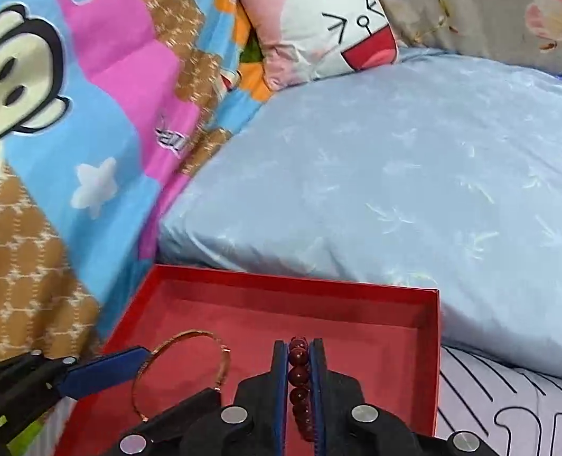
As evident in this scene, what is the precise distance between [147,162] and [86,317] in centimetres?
19.0

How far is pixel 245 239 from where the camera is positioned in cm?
30.5

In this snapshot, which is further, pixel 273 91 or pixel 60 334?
pixel 273 91

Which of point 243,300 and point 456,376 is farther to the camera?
point 243,300

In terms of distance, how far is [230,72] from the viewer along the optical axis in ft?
1.72

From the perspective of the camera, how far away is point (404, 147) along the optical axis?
0.38m

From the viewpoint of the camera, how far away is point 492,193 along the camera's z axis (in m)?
0.29

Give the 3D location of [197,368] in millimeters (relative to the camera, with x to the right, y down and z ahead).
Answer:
(-70, 114, 246)

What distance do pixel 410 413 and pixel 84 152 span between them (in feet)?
1.21

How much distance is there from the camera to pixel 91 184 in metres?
0.29

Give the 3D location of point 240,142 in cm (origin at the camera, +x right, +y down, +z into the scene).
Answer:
(-6.0, -12.6, 47.0)

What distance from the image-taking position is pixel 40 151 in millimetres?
254

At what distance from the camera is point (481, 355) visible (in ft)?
0.65

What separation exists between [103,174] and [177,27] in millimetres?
274

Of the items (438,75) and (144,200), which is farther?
(438,75)

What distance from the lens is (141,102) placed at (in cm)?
34.8

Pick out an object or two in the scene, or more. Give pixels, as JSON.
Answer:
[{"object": "dark red bead bracelet", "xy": [299, 380]}]

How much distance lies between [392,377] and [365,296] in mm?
63
